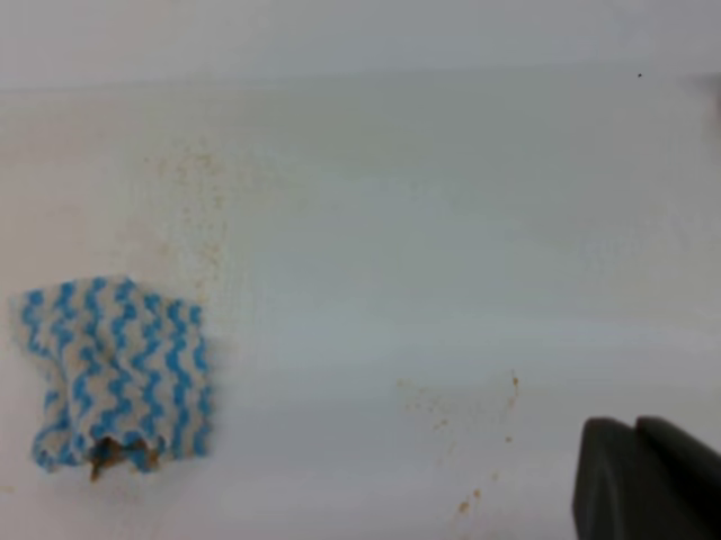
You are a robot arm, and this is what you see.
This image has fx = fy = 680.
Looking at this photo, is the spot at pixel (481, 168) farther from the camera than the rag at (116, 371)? Yes
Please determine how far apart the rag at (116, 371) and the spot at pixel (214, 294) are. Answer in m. 0.083
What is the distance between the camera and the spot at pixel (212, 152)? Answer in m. 0.468
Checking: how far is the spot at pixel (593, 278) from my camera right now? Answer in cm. 37.4
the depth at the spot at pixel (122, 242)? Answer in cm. 39.6
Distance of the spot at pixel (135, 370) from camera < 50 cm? Yes
